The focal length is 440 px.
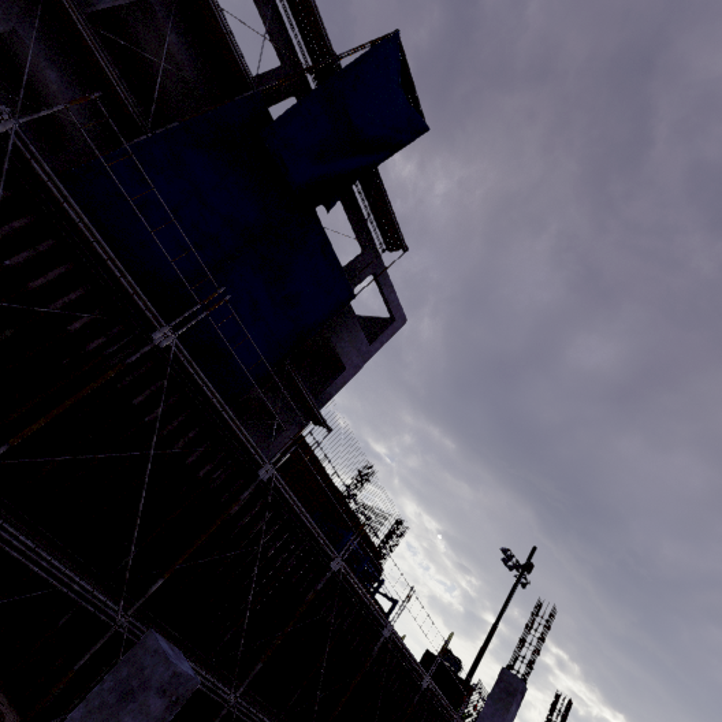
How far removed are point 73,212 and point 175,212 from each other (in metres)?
6.05

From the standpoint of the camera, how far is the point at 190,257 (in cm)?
1339

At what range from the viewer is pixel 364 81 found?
16.7 metres

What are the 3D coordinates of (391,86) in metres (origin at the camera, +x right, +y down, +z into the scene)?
(1.26, -11.31, 17.74)

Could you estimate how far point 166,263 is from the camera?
42.5 ft

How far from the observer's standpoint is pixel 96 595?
326 inches

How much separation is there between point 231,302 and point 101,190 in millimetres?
4630

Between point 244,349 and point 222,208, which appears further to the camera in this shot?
point 244,349

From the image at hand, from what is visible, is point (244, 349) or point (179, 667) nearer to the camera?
point (179, 667)

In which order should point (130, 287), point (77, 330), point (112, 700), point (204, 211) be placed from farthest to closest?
point (204, 211) → point (77, 330) → point (130, 287) → point (112, 700)

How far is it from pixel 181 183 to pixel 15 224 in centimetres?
571

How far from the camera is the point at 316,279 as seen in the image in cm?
1668

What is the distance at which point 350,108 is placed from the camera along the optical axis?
644 inches

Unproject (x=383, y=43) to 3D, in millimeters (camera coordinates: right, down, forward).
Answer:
(896, -12746, 17218)

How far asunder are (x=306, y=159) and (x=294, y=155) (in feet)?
1.63

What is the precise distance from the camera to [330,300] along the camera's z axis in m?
17.3

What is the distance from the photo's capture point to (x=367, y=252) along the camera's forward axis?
20.7m

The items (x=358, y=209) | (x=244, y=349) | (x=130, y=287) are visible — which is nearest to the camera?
(x=130, y=287)

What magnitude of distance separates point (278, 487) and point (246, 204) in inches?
356

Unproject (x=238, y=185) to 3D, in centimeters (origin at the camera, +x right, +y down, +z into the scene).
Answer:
(-396, -572, 1410)

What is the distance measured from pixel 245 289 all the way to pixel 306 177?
178 inches

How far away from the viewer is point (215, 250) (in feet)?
45.6

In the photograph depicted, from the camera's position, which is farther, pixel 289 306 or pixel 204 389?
pixel 289 306
